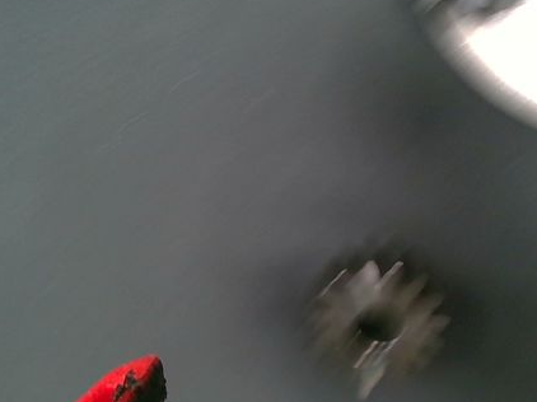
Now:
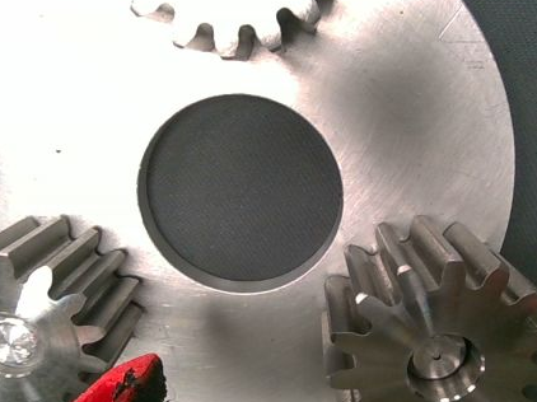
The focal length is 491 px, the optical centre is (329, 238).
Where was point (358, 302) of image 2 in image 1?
moved
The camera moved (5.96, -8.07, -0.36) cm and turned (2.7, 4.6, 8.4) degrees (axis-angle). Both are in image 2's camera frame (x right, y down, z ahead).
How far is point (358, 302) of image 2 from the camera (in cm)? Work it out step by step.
Same point in image 1: it moved, so can't triangulate
Estimated depth: about 9.8 cm
